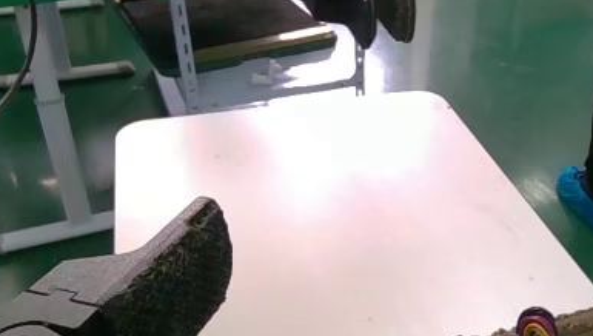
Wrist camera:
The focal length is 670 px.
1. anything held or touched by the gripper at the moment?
nothing that can be seen
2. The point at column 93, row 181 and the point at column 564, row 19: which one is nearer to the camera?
the point at column 93, row 181
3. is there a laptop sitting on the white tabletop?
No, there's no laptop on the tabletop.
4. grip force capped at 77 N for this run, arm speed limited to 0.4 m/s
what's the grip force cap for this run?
The grip force cap is 77 N.
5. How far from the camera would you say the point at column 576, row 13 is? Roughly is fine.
3.0 m
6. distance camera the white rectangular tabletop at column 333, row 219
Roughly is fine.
0.9 m
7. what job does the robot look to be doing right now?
No clear task is visible; the gripper is just over a mostly bare white tabletop.
